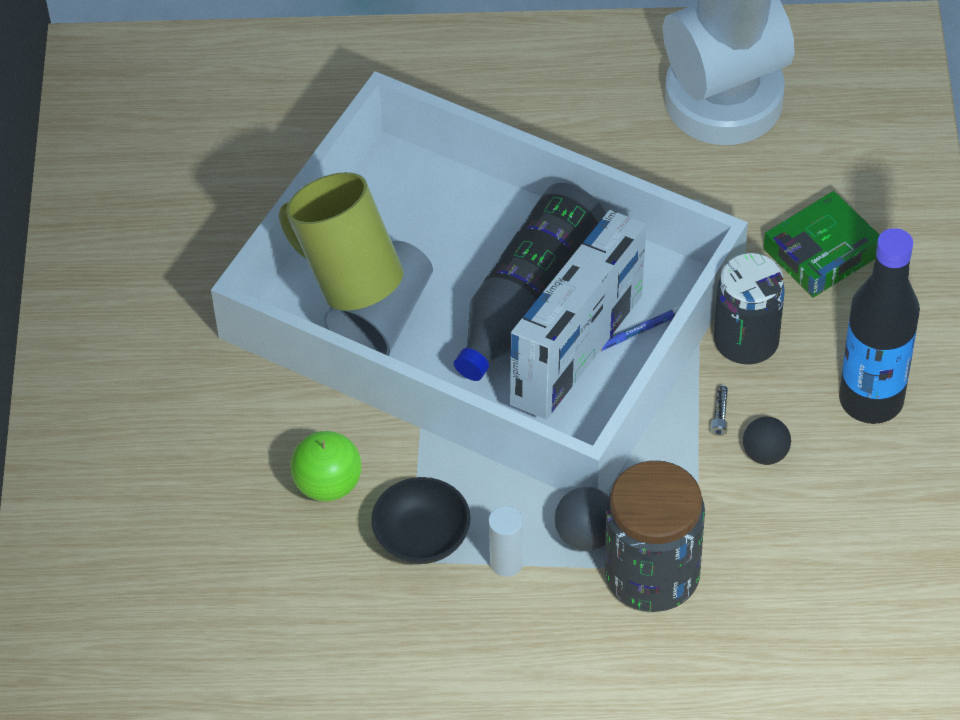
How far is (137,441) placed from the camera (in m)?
2.624

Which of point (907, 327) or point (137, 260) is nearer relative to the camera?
point (907, 327)

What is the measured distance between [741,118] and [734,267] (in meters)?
0.242

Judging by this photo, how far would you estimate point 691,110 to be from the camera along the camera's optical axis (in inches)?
110.01

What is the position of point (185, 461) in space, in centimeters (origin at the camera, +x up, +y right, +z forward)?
(-9.2, -26.8, 261.0)

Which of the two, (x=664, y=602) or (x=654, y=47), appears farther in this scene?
(x=654, y=47)

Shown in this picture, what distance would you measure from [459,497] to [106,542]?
0.318 meters

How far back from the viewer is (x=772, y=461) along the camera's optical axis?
2572mm

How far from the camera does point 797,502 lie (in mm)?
2570

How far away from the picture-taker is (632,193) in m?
2.698

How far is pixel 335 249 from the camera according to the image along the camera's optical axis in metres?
2.569

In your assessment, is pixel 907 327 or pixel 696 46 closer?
pixel 907 327

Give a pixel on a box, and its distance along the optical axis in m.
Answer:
[577, 314], 2.556 m

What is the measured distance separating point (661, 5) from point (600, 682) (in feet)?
6.282

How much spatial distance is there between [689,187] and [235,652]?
2.163 ft

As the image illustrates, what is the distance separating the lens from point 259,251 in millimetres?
2667

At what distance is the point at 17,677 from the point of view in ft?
8.148

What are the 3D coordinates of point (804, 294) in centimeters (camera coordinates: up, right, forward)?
(6.2, 30.6, 270.5)
